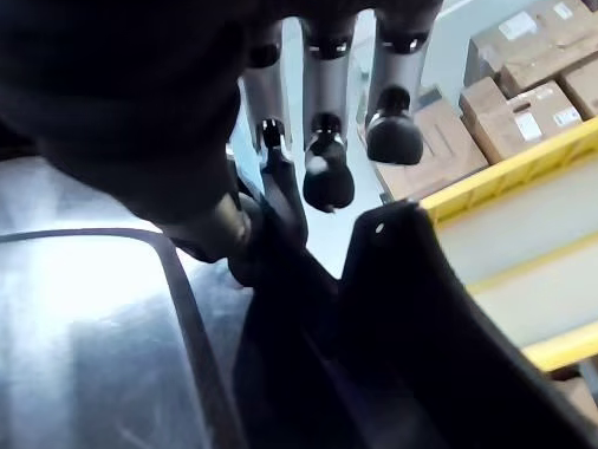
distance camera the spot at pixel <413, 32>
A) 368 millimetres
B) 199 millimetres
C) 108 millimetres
C)
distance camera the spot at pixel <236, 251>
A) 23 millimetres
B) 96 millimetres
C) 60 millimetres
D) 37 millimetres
B)
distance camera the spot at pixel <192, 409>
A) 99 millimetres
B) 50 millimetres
A)
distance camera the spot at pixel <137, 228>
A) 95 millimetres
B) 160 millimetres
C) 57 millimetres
B)
